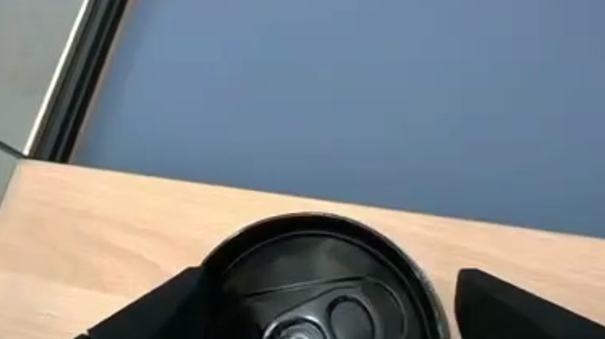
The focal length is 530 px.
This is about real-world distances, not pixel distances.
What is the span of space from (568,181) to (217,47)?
0.258 m

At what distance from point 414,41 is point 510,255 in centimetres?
17.2

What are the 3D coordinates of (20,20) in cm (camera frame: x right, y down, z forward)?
(-96.6, -51.1, 178.3)

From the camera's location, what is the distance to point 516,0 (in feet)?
1.179

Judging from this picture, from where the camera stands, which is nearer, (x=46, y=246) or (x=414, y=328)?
(x=414, y=328)

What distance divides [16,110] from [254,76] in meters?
1.493

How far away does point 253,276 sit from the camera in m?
0.120

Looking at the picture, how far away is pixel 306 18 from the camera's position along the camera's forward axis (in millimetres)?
394

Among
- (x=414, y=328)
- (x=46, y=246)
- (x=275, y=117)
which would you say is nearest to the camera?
(x=414, y=328)

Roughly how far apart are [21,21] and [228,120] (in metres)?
1.732

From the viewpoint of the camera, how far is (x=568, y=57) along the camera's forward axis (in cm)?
33.4

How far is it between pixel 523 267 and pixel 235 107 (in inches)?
8.66

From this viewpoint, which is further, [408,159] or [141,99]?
[141,99]

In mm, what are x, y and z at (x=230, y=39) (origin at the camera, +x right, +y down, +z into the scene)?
(-55, -98, 402)

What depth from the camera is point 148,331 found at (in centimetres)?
7.4

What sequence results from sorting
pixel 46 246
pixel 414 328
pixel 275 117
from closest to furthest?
pixel 414 328, pixel 46 246, pixel 275 117

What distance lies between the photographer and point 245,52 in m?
0.395

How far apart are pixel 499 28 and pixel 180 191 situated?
0.760ft

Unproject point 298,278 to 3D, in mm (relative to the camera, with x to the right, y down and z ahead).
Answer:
(-1, 25, 120)

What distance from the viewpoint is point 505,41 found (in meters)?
0.349

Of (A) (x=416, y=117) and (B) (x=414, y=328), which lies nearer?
(B) (x=414, y=328)

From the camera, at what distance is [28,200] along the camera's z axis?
1.073 feet

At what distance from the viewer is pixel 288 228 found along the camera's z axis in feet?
0.392
